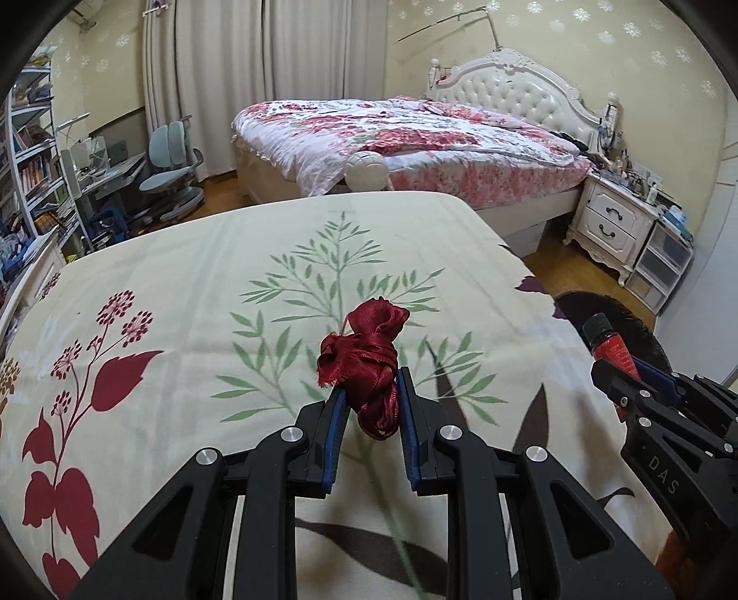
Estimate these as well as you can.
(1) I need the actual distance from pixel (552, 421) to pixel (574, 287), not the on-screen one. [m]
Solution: About 1.508 m
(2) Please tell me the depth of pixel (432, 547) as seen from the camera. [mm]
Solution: About 100 mm
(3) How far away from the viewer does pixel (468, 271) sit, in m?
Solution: About 0.254 m
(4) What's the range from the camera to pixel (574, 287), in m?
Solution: About 1.259 m
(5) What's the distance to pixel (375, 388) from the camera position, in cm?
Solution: About 10.0 cm
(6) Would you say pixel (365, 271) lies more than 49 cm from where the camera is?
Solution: Nope
